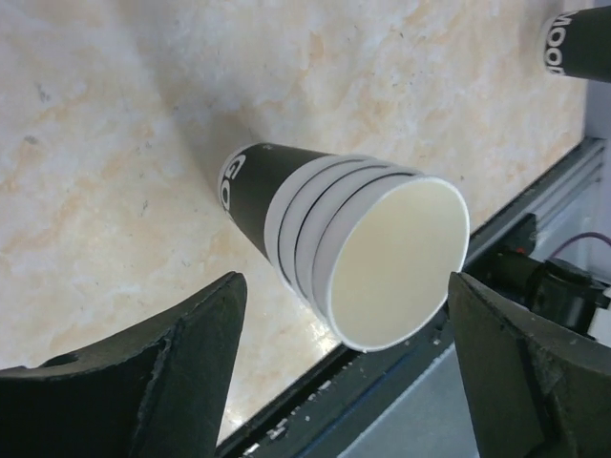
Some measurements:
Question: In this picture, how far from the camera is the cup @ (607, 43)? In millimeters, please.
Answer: I'd estimate 411 millimeters.

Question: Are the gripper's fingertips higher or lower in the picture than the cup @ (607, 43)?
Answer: The gripper's fingertips are lower in the picture.

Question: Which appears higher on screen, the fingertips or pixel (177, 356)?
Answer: The fingertips are higher in the photo.

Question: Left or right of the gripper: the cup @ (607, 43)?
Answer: I'm going with right.

